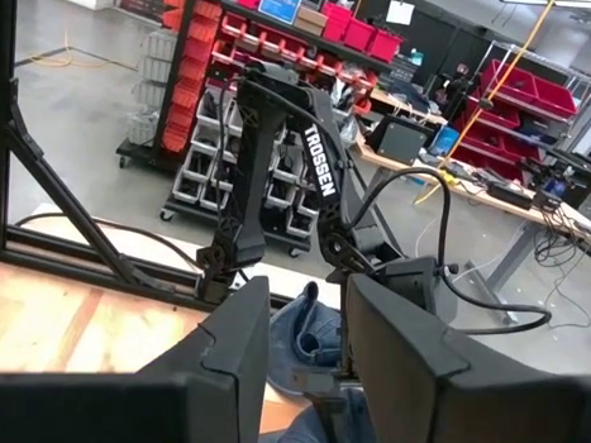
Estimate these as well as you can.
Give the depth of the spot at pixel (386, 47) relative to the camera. Estimated at 2.14 m.
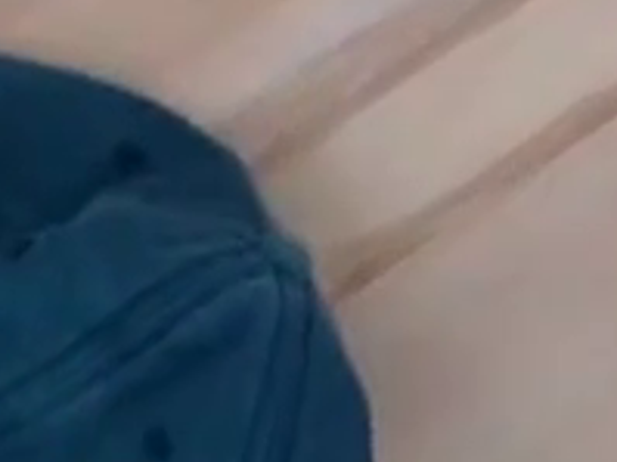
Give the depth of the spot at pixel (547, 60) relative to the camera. Estimated at 0.34 m.
